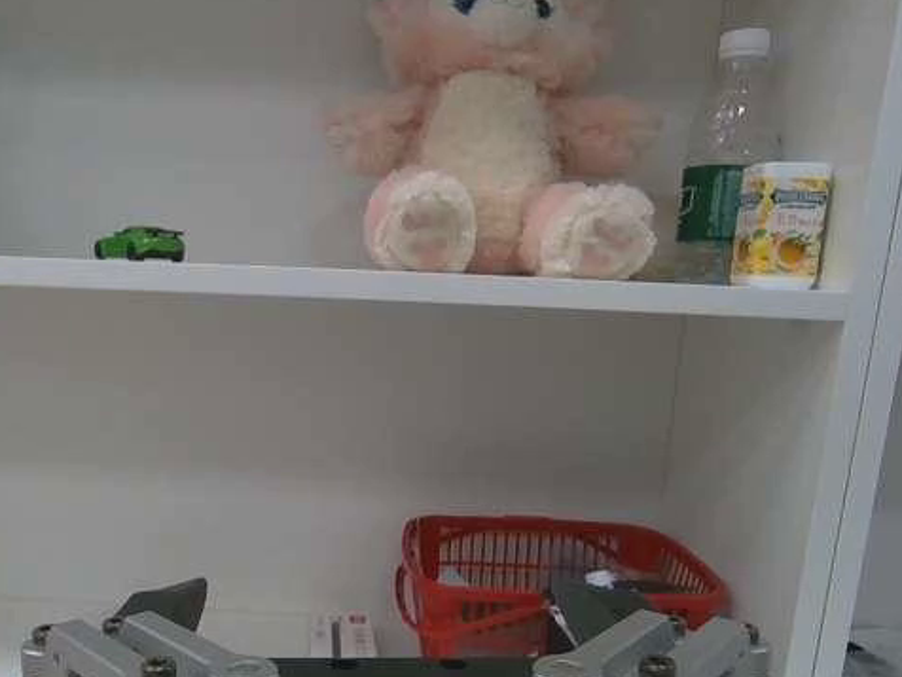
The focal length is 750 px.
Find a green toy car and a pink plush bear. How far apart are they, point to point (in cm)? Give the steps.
Green toy car: pixel (141, 241), depth ≈ 50.8 cm
Pink plush bear: pixel (495, 40), depth ≈ 53.9 cm
Gap across the image ≈ 29.2 cm
Depth gap = 53.9 − 50.8 = 3.1 cm
Distance = √(gap across the image² + depth gap²) = √(29.2² + 3.1²) = 29.4 cm
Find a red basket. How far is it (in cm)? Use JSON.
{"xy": [499, 562], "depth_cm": 73.4}
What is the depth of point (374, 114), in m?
0.546
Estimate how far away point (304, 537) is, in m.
0.749
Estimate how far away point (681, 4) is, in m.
0.642
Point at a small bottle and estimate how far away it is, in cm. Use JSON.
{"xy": [734, 137], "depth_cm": 53.1}
